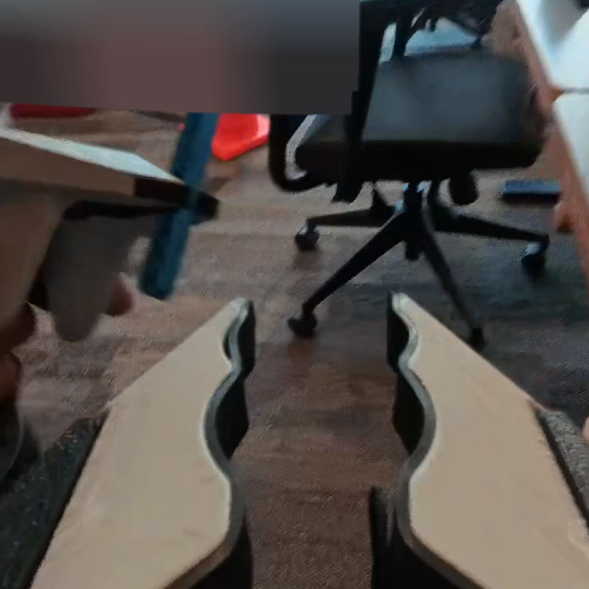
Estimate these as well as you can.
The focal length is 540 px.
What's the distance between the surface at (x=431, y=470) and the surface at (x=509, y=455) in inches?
0.5 inches

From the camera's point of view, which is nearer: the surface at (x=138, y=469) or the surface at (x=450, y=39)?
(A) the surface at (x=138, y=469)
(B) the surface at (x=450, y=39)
A

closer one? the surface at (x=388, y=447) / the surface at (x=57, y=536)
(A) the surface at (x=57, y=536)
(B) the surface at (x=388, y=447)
A

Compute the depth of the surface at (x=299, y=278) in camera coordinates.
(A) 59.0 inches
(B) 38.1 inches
A

